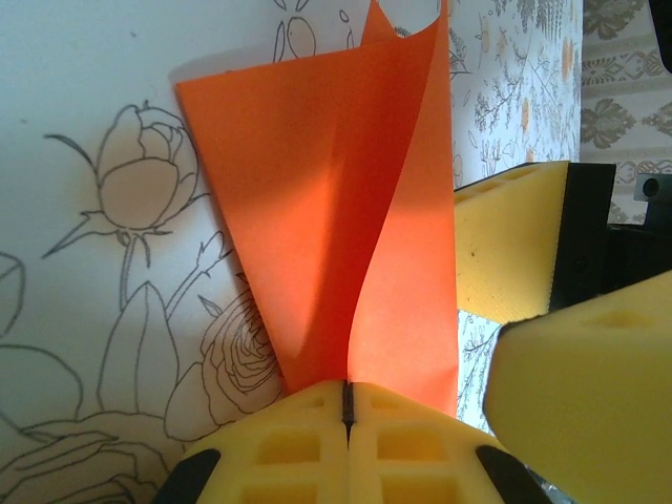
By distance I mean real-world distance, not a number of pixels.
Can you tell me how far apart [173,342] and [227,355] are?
0.012m

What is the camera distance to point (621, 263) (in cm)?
13.1

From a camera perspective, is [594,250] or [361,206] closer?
[361,206]

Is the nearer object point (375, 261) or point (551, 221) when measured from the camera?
point (375, 261)

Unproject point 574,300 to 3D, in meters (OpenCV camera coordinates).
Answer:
(0.078, 0.016, 0.134)

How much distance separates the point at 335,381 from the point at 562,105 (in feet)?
1.310

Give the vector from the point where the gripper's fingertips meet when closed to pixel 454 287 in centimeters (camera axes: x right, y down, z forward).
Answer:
(3.0, -2.5, 2.2)

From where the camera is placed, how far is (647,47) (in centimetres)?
49.6

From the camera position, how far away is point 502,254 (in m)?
0.128

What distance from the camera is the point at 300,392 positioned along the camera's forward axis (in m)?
0.084

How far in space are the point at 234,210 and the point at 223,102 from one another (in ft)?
0.061

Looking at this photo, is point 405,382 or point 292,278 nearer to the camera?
point 292,278

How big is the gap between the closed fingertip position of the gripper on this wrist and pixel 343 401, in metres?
0.016

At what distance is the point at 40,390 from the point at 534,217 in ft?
0.417

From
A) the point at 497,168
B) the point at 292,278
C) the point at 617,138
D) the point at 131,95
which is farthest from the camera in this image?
the point at 617,138

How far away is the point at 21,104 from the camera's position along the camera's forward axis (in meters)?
0.048

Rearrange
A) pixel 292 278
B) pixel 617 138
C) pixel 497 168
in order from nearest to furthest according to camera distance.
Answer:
pixel 292 278
pixel 497 168
pixel 617 138

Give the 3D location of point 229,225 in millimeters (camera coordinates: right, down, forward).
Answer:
(-20, -5, 73)

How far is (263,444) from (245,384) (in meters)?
0.014

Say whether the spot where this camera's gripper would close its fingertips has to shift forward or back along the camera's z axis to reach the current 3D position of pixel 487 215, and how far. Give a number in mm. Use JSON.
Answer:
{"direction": "forward", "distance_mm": 31}

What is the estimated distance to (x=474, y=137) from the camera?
18.2cm

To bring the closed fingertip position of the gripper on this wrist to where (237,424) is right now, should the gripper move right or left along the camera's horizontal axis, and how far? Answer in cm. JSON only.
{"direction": "left", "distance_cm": 2.0}

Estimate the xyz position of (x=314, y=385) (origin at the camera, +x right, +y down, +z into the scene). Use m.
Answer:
(-0.005, 0.029, 0.088)

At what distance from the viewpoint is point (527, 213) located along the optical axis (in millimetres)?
126

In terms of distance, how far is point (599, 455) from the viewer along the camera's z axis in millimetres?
44

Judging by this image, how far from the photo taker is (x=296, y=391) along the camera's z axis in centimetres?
8.9
